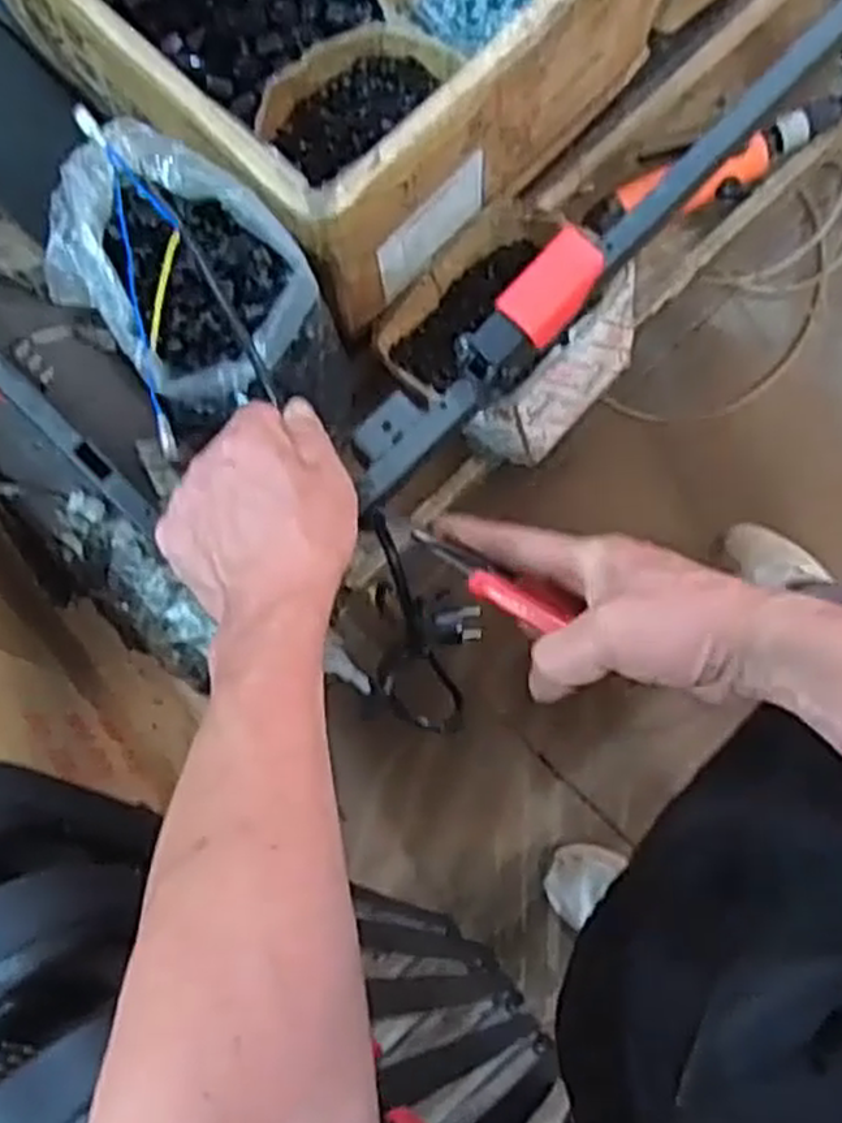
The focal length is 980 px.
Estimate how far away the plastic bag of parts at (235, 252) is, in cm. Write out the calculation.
Edges: (80, 145), (343, 438)
Real span ≈ 25.9 cm
Span in pixels = √((343 - 80)² + (438 - 145)²) = 394 px
Depth = focal length × real span / span in pixels = 980 × 25.9 / 394 = 64.4 cm
